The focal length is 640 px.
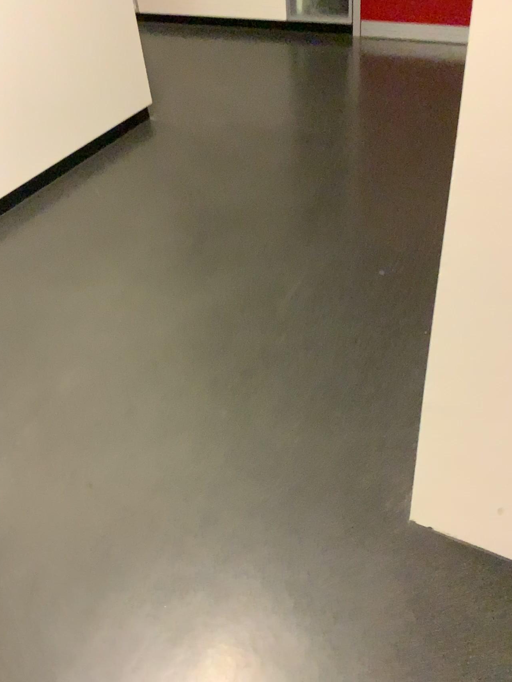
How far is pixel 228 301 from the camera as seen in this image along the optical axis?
2.19 m

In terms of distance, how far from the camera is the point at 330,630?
132cm

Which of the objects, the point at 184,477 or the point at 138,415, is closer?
the point at 184,477

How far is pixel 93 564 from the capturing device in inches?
57.8

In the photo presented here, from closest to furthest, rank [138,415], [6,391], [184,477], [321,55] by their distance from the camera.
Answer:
[184,477] → [138,415] → [6,391] → [321,55]

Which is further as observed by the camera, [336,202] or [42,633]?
[336,202]

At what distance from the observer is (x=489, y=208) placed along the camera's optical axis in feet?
3.00

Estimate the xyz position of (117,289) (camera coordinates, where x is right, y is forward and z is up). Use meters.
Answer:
(-0.50, 2.30, 0.19)

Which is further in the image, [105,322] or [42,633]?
[105,322]

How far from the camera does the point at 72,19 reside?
2.78 metres

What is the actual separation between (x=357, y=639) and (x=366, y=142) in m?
2.35

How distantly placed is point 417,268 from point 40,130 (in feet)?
5.75

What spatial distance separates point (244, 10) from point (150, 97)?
1.31 metres

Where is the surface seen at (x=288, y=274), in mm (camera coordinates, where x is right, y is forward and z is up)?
(117, 2276, 238)

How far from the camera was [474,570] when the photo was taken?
1381 mm

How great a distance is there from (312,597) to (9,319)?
1.44 meters

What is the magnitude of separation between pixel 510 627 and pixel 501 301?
70 cm

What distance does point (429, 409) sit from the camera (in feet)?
4.05

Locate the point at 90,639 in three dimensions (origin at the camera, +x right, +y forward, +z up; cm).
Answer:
(-34, 134, -62)

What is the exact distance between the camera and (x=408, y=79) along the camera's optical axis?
3612 mm

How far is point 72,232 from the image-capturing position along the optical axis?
2.63 meters

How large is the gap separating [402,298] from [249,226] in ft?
2.41

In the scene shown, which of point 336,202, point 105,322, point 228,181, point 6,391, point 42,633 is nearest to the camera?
point 42,633
